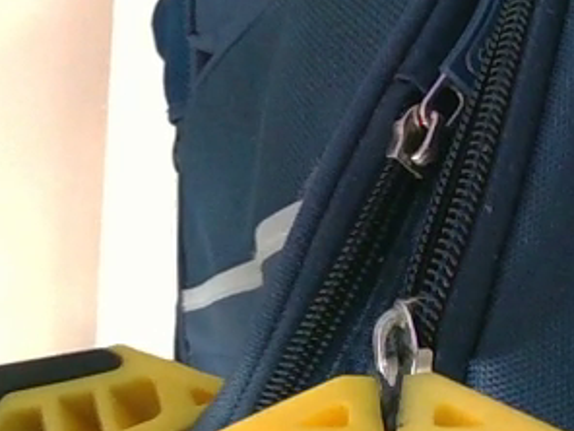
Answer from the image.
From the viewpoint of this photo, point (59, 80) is 76.7 cm away.
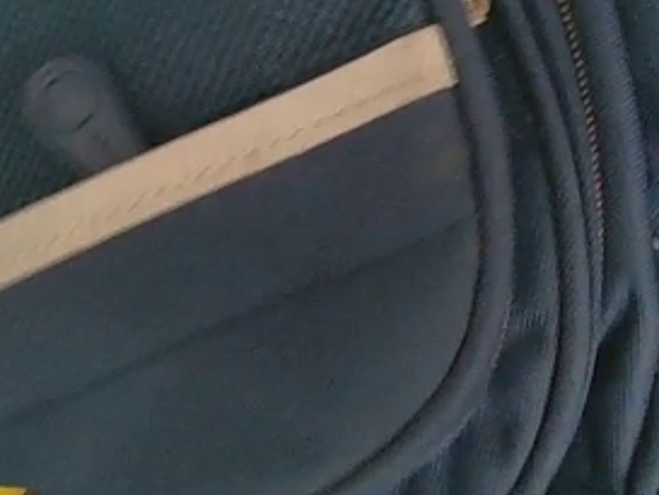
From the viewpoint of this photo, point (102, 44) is 14.2 cm away.
